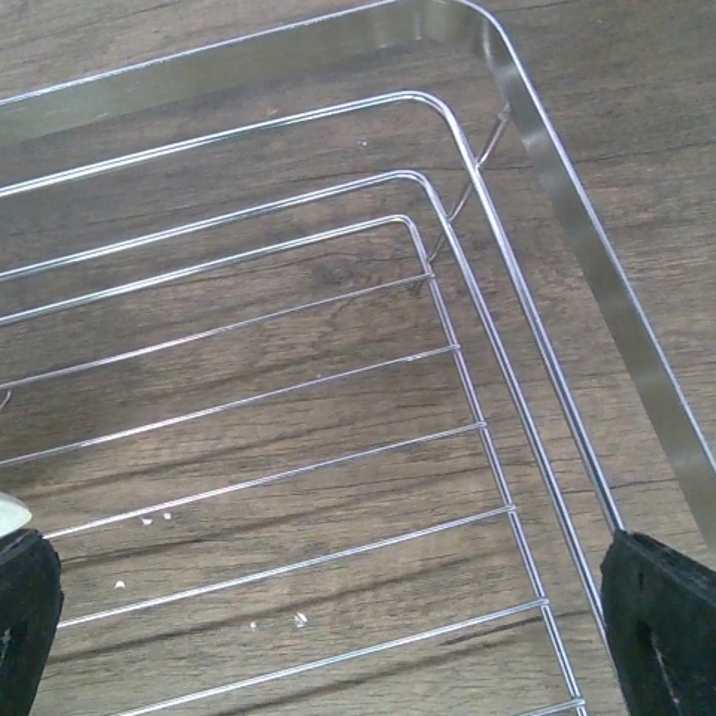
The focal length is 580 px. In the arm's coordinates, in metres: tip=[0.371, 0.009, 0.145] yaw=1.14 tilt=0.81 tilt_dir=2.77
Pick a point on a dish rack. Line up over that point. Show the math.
Dish rack: at (176, 418)
Spot straight below the gripper: (352, 577)
Gap right in the picture ≈ -0.071 m
Gap up in the picture ≈ 0.061 m
Picture right, in the arm's axes = (cos(yaw), sin(yaw)) = (cos(1.14), sin(1.14)) = (0.418, 0.909)
Picture up, in the arm's axes = (-sin(yaw), cos(yaw)) = (-0.909, 0.418)
Move = gap right * picture right + gap up * picture up = -0.071 * (0.418, 0.909) + 0.061 * (-0.909, 0.418) = (-0.085, -0.039) m
Target = tip + move = (0.371, 0.009) + (-0.085, -0.039) = (0.286, -0.030) m
Distance to move = sqrt((-0.085)^2 + (-0.039)^2) = 0.094 m
Lined up already (within 0.02 m)? 0.094 >= 0.02, so no
